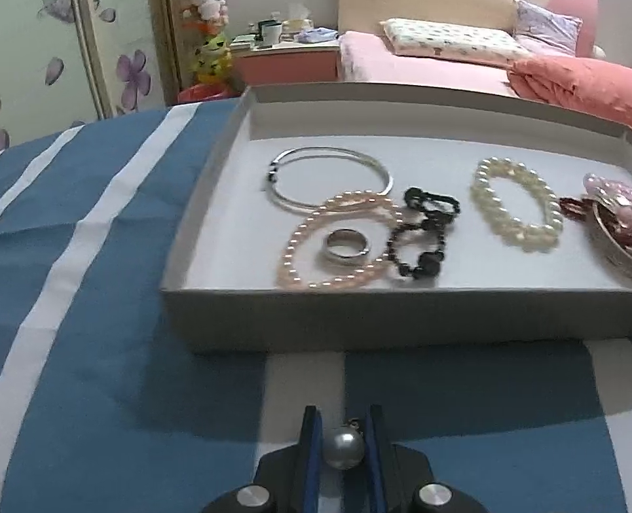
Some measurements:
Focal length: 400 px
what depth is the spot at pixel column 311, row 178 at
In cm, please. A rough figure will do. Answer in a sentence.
The depth of the spot at pixel column 311, row 178 is 23 centimetres.

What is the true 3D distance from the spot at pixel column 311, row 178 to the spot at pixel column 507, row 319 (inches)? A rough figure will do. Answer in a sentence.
The 3D distance between the spot at pixel column 311, row 178 and the spot at pixel column 507, row 319 comes to 6 inches.

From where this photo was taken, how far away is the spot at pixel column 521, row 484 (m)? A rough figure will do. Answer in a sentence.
The z-distance from the camera to the spot at pixel column 521, row 484 is 0.10 metres.

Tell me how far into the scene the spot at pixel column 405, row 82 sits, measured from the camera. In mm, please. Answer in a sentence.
The distance between the lens and the spot at pixel column 405, row 82 is 1294 millimetres.

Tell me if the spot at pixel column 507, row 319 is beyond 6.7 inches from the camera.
nope

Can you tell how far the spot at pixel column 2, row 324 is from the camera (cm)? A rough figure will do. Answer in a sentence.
The estimated depth of the spot at pixel column 2, row 324 from the camera is 16 centimetres.

